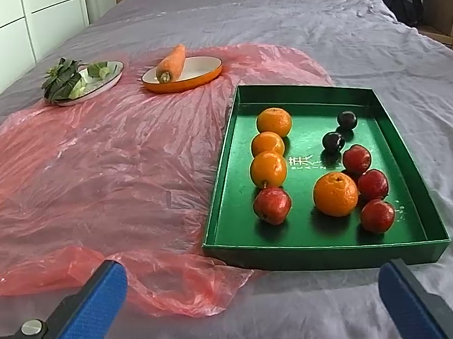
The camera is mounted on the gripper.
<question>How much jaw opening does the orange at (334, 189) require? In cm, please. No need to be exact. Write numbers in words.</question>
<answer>four centimetres</answer>
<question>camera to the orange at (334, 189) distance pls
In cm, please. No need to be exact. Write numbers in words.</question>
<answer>twenty-eight centimetres</answer>
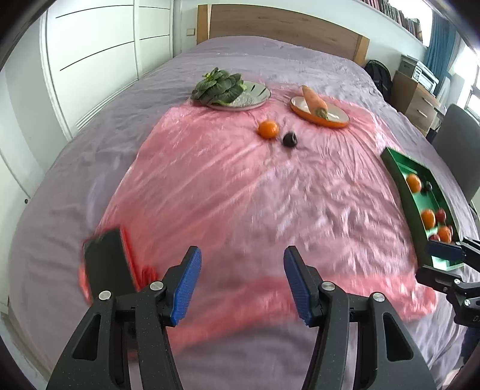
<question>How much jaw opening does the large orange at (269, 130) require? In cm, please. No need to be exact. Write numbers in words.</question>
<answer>four centimetres</answer>
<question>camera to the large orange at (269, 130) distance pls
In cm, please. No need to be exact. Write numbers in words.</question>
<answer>thirty-two centimetres</answer>
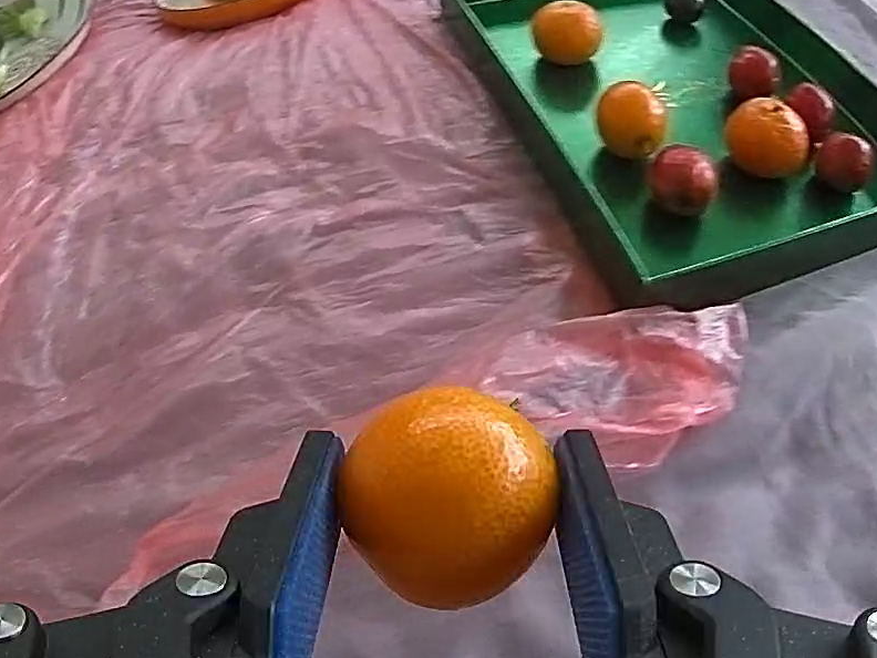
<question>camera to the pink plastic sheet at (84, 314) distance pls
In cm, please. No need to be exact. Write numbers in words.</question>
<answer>thirty-one centimetres</answer>
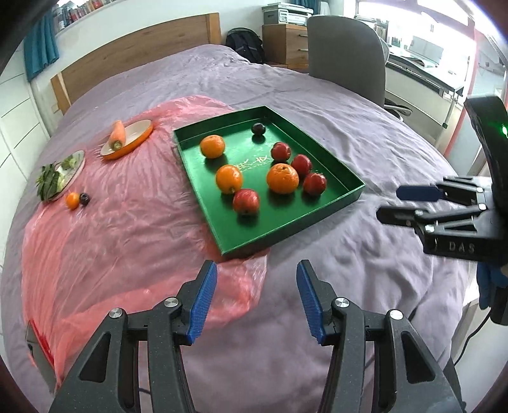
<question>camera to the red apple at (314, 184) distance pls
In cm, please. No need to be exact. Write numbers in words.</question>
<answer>twenty-six centimetres</answer>
